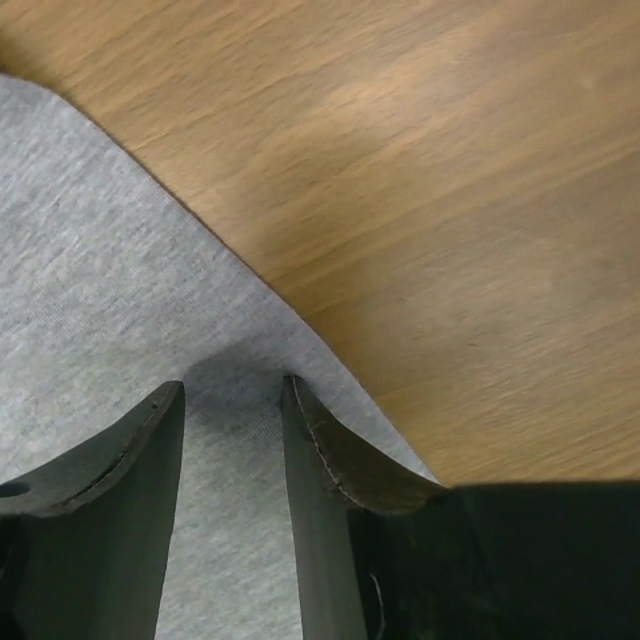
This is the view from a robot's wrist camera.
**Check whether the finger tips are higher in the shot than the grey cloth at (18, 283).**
no

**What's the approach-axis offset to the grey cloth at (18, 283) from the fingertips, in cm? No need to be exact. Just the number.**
3

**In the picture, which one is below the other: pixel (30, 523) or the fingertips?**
pixel (30, 523)

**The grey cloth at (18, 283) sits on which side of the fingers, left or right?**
left

